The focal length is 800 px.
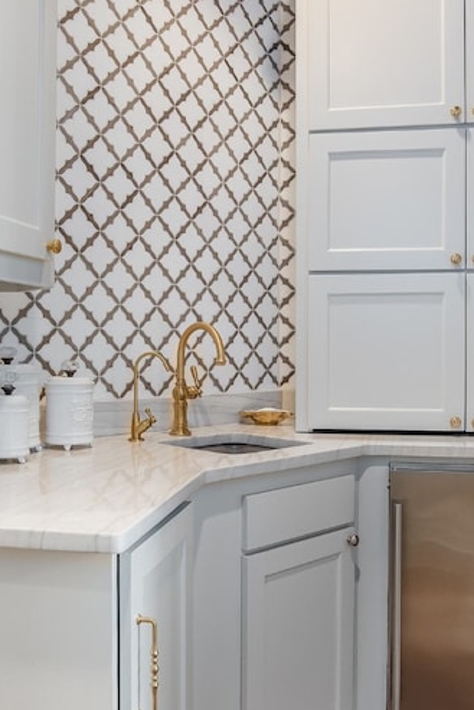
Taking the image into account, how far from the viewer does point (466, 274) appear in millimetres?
2390

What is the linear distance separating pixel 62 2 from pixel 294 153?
3.07ft

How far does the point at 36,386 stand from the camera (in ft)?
6.68

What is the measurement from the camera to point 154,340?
254 cm

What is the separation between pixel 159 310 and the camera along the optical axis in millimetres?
2545

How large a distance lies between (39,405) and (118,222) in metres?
0.67

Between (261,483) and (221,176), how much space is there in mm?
1165

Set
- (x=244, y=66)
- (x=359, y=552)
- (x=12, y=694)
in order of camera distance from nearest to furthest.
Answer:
(x=12, y=694)
(x=359, y=552)
(x=244, y=66)

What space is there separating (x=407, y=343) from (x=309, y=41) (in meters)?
0.97

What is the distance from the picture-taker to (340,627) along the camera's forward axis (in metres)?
2.22

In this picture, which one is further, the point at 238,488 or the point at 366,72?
the point at 366,72

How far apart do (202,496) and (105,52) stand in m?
1.40

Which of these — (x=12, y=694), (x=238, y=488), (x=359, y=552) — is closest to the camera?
(x=12, y=694)

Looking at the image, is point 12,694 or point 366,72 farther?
point 366,72

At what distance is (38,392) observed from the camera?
2.04 meters

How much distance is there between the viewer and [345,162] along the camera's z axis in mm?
2433

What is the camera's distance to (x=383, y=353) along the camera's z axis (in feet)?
8.02

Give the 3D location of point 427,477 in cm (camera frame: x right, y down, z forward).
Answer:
(53, 34, 225)

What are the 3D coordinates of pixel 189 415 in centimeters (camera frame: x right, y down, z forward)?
(-16, 19, 262)

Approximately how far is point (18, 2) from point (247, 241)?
1.29 metres

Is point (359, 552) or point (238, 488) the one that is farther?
point (359, 552)

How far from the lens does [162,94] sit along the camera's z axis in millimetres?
2521

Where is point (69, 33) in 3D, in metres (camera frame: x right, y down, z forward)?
(-0.49, -0.94, 2.30)
